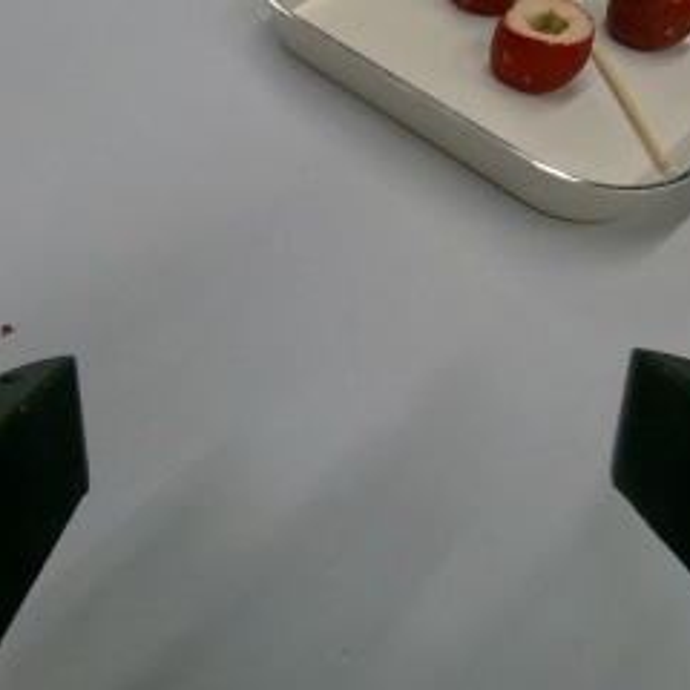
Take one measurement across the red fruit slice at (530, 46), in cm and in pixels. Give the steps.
Real span ≈ 2.8 cm
Endpoints: (493, 46), (590, 46)
Apparent span = 590 - 493 = 97 px
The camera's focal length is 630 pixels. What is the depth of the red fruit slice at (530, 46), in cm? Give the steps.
Distance = focal length · real span / apparent span = 630 · 2.8 / 97 = 18.2 cm
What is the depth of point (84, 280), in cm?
15.6
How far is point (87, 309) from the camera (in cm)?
15.2
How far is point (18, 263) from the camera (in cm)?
15.9
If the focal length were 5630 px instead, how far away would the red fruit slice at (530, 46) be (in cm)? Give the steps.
Distance = focal length · real span / apparent span = 5630 · 2.8 / 97 = 162.5 cm
